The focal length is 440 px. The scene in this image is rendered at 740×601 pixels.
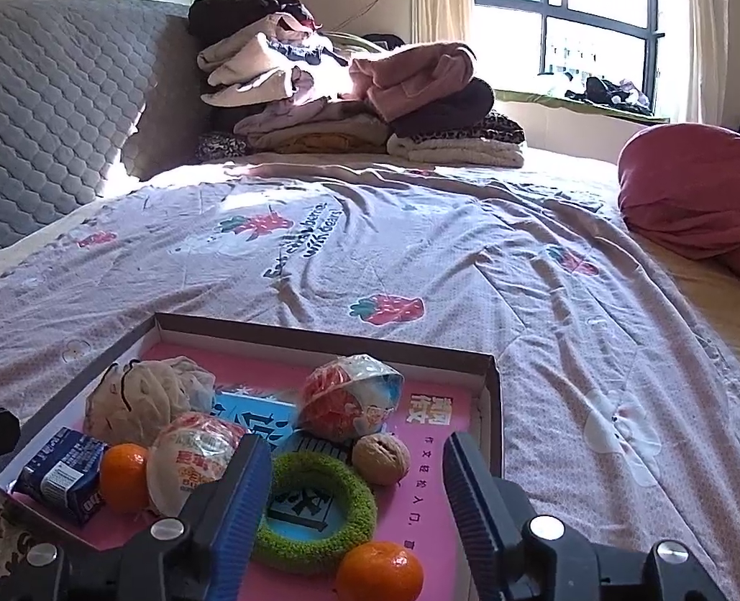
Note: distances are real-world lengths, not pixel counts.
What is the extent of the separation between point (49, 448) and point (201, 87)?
53.66 inches

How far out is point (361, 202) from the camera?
71.5 centimetres

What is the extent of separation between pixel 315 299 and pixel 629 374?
31.7 cm

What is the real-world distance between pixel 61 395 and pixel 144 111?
1068 millimetres

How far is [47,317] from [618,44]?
3.762 metres

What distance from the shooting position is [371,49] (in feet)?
5.547

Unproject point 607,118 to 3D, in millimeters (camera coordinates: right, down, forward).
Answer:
(1508, -1179, 2358)

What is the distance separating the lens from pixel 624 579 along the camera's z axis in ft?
0.197

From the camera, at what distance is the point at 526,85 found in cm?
261.7

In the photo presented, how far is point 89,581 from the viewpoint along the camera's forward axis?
0.186 feet

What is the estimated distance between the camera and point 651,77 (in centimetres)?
260.9

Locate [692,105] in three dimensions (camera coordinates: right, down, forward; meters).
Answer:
(1.959, -1.229, 1.970)

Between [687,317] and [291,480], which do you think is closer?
[291,480]

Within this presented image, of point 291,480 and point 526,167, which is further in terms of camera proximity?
point 526,167

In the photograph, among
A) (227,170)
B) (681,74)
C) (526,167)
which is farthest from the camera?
(681,74)

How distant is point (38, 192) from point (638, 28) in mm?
3770

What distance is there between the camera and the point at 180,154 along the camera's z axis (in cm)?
120.1

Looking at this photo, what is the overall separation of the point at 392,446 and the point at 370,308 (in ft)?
0.719

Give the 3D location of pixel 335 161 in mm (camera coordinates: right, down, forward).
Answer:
(-89, -368, 1127)

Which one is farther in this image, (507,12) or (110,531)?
(507,12)

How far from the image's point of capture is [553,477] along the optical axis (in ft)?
0.816

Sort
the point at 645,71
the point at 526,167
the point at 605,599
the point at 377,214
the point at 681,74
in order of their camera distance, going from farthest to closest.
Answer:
the point at 645,71
the point at 681,74
the point at 526,167
the point at 377,214
the point at 605,599

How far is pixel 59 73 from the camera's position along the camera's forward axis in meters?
0.738
